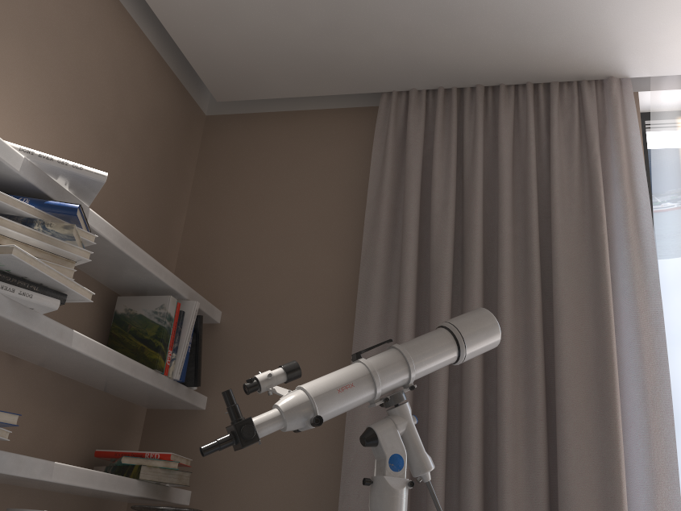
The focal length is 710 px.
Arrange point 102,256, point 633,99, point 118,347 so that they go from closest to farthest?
point 102,256 < point 118,347 < point 633,99

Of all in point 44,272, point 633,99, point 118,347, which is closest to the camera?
point 44,272

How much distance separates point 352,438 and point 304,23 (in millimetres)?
1459

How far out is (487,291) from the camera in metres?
2.45

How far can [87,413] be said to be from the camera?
2370 millimetres

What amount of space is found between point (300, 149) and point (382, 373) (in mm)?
1513

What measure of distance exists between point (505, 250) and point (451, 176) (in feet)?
1.24

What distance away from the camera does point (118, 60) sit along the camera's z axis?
257 cm

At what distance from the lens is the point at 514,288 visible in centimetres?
238

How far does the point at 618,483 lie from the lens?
1967 mm

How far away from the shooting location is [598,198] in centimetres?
240

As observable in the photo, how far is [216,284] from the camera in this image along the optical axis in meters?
2.84

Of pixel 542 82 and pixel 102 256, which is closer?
pixel 102 256

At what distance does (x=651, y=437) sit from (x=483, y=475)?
522mm

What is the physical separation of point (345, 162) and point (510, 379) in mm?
1164

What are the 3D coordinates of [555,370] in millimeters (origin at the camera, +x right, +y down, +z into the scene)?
(678, 363, 2184)

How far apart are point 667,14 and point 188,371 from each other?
205 cm

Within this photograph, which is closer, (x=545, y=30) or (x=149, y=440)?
(x=545, y=30)

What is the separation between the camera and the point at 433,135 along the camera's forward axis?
280 cm

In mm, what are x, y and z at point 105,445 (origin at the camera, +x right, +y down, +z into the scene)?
(-773, 631, 2461)

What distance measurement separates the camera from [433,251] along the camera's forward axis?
8.20 feet

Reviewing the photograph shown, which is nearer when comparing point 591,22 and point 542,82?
point 591,22

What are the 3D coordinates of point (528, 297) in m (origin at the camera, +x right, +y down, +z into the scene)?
(0.63, 0.14, 2.35)
